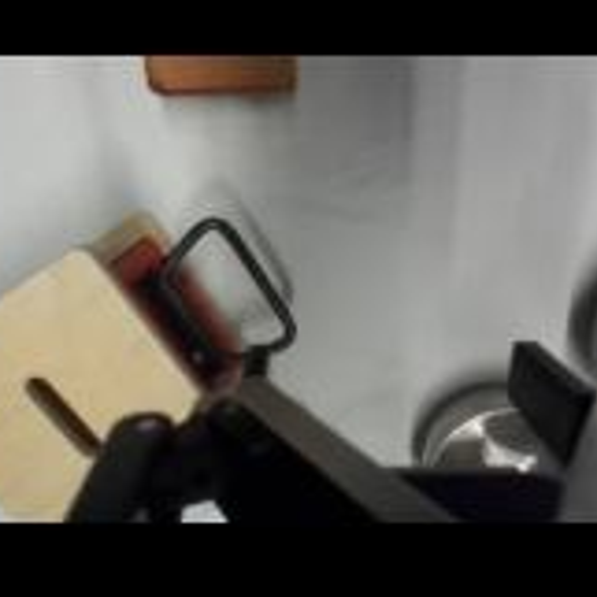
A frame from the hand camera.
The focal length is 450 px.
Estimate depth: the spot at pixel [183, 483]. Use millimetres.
That's 102 mm.
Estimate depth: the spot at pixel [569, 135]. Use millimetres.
That's 308 mm.
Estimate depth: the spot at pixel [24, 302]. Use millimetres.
That's 241 mm.
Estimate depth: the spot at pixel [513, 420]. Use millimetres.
That's 347 mm.
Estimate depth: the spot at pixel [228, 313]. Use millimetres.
That's 357 mm.
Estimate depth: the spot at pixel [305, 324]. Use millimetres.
That's 360 mm.
